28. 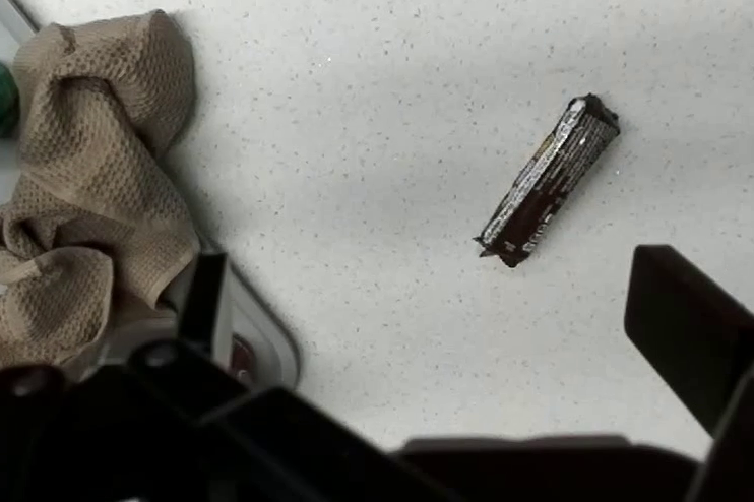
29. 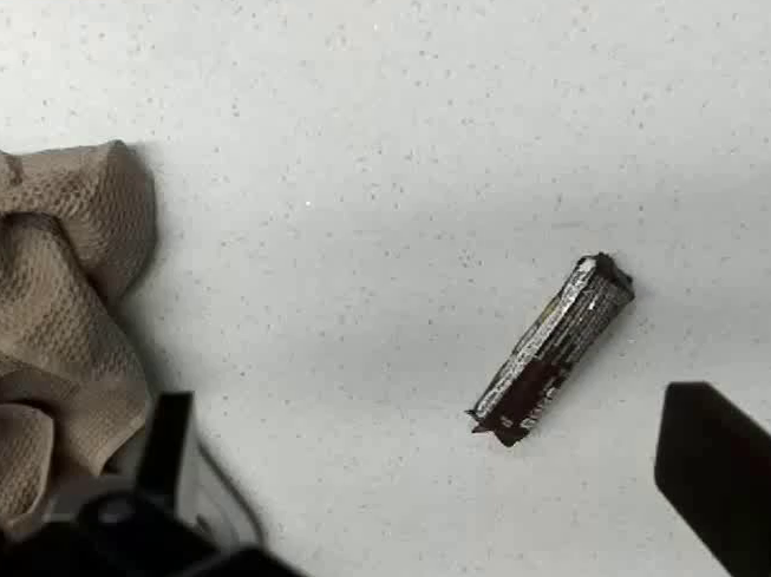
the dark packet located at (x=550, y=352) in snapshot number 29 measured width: 3.5 centimeters.
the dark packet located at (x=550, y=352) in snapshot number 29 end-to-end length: 12.3 centimeters.
